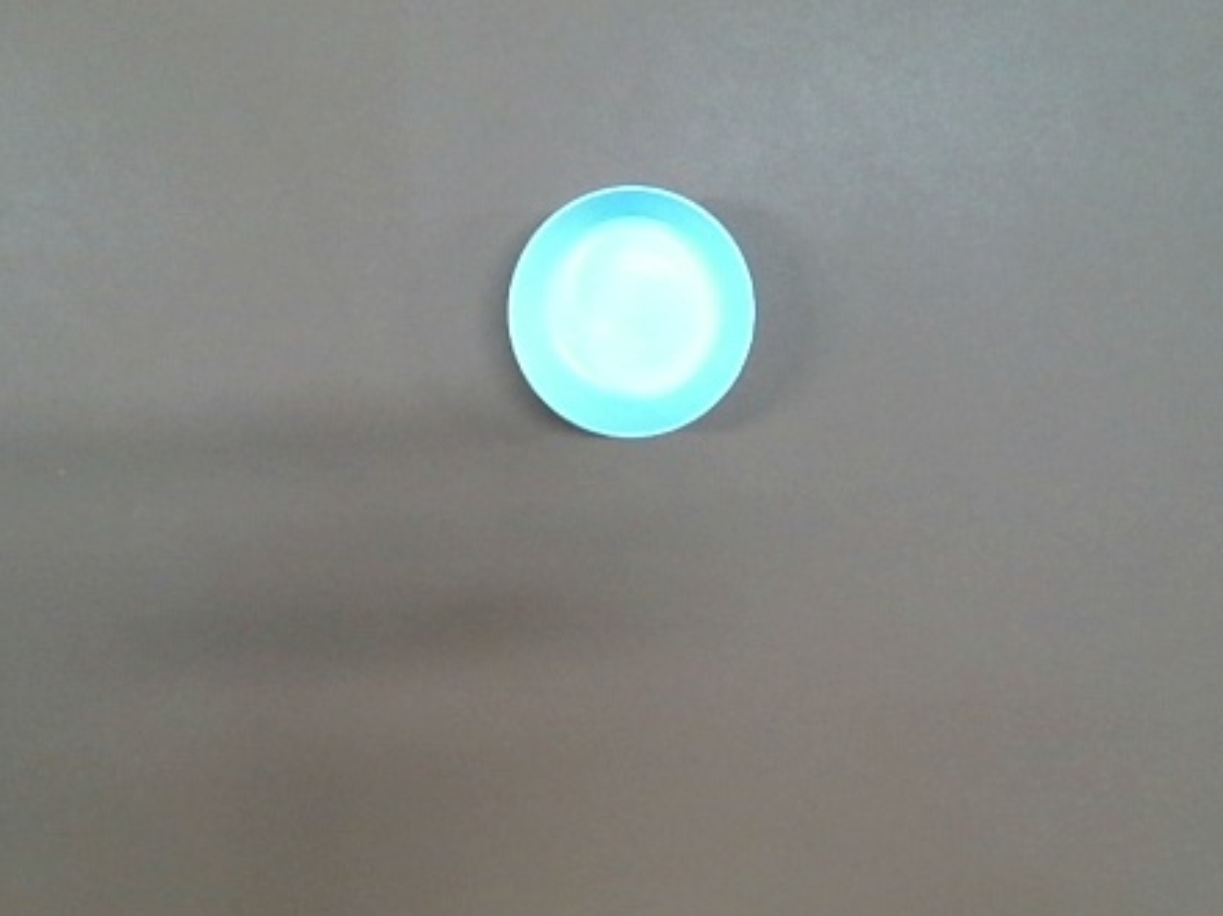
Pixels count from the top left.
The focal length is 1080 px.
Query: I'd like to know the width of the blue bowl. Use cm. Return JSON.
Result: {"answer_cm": 12.2}
